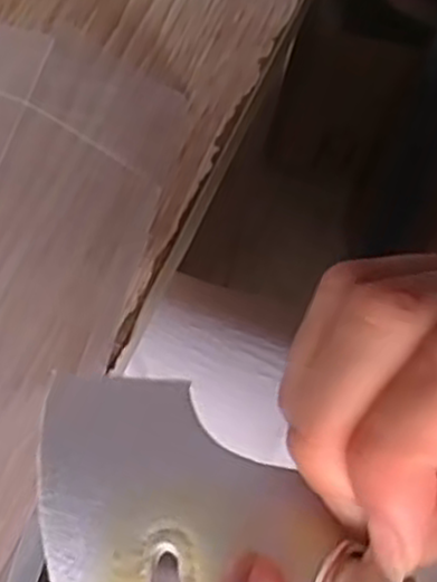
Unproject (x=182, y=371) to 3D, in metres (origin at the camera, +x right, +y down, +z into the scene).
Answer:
(-0.021, 0.045, 0.471)

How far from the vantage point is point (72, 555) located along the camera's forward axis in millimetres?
167

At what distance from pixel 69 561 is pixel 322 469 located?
5.4 centimetres

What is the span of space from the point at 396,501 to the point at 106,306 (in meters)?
0.154

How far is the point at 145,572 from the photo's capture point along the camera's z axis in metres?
0.161

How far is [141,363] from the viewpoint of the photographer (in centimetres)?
47.2

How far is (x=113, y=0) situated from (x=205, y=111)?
6.5 centimetres

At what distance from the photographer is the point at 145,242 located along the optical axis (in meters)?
0.295

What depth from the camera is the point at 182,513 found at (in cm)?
16.8

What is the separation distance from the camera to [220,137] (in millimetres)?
321

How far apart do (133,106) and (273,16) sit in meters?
0.078

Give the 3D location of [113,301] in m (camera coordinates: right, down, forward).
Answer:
(-0.035, 0.004, 0.282)

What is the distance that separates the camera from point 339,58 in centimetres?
96.9

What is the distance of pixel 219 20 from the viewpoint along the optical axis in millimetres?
349

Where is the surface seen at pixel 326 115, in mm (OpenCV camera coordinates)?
(125, -206, 1036)

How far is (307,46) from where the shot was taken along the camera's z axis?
0.958m
